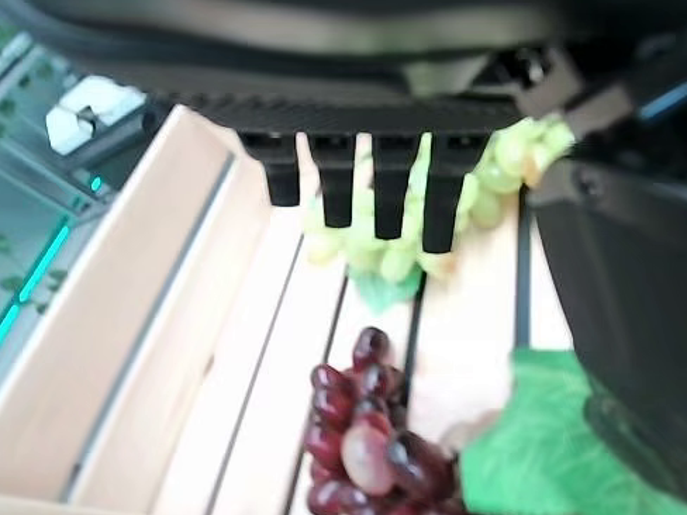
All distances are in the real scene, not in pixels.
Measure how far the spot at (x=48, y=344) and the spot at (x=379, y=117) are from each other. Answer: 32.0 centimetres
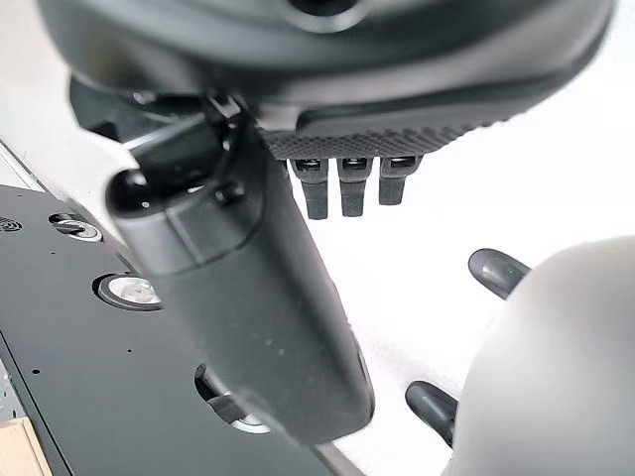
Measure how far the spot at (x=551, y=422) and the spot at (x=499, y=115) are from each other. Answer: 12.6 centimetres
